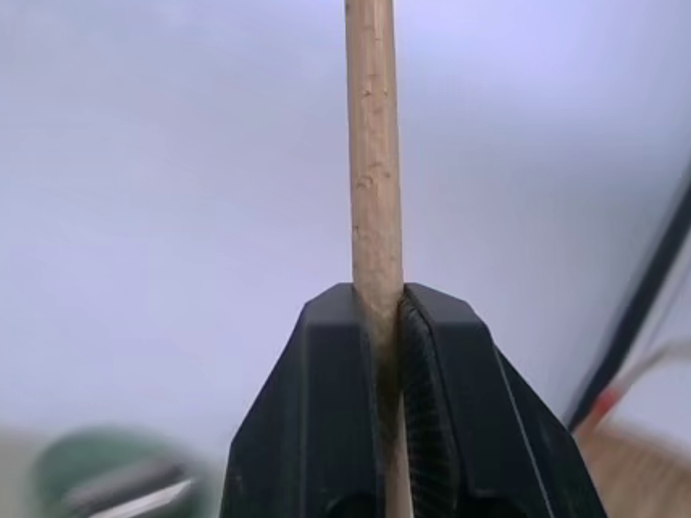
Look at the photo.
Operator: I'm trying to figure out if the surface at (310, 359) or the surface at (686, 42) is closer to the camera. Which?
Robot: Should be the surface at (310, 359).
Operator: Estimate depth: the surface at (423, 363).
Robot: I'd say 76 millimetres.
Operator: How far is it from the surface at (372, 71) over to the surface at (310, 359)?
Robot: Around 51 millimetres.
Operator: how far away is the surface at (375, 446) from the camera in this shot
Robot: The camera is 63 millimetres from the surface at (375, 446).
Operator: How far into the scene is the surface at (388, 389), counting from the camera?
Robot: The depth is 92 millimetres.
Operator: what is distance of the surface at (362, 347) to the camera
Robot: Maybe 74 millimetres.
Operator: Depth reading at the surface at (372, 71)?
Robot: The camera is 102 millimetres from the surface at (372, 71).
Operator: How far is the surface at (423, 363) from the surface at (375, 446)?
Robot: My estimate is 15 millimetres.
